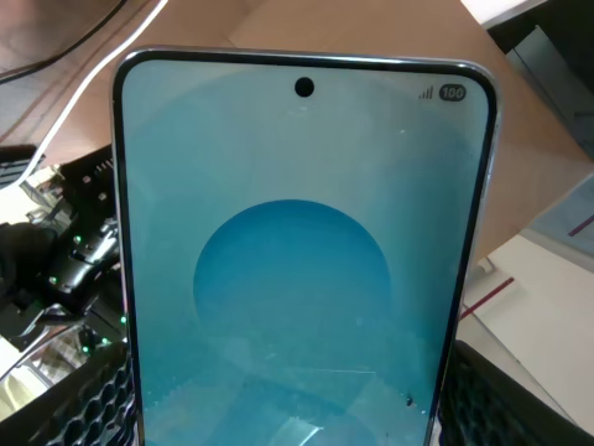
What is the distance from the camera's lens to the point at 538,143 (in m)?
0.923

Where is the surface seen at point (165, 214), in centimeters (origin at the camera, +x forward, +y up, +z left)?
(8.2, 0.2, 2.7)

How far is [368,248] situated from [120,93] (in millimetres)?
59

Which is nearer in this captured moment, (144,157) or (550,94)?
(144,157)

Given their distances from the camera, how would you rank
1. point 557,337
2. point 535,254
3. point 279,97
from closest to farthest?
point 279,97
point 557,337
point 535,254

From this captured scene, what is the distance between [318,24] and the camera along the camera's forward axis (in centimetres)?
89.1

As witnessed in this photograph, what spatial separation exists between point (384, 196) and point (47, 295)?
424 millimetres

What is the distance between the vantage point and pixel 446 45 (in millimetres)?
891

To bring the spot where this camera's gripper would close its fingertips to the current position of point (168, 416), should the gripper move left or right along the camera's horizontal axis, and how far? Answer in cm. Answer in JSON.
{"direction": "left", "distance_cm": 2.5}

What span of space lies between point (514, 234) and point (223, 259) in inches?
40.29

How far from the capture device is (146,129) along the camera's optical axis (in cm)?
7.8

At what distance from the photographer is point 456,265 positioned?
86mm

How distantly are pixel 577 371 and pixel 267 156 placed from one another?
116.48 inches

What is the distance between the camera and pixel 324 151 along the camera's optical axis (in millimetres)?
80

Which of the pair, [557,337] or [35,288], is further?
[557,337]

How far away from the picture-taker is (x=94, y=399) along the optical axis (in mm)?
81

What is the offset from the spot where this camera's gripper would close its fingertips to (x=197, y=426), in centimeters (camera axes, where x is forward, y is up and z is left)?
(-0.1, -1.5, 1.9)

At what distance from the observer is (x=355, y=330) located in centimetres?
9.0

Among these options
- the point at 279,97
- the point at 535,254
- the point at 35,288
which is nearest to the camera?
the point at 279,97

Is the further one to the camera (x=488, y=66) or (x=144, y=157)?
(x=488, y=66)

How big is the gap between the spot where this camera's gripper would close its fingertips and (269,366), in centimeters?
0.4

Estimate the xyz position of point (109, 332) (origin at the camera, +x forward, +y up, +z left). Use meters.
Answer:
(0.412, -0.115, 0.197)

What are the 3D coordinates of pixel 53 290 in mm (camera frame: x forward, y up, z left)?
(396, -69, 247)

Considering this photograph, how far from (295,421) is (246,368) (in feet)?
0.060

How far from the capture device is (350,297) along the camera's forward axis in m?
0.088

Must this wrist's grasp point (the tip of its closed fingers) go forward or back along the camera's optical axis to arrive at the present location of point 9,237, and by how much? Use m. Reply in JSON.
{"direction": "forward", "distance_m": 0.298}

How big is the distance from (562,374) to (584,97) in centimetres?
216.4
